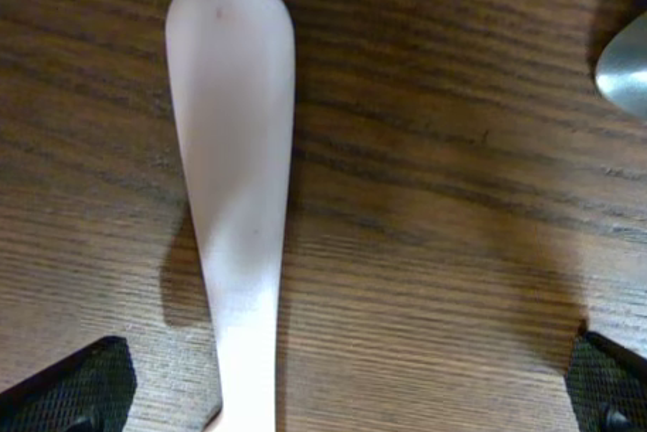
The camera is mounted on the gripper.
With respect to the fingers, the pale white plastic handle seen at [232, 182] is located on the left.
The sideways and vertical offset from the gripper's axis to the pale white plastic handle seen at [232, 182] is 2.1 cm left and 3.7 cm up.
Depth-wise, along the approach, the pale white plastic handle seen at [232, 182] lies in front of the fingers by 0.6 cm.
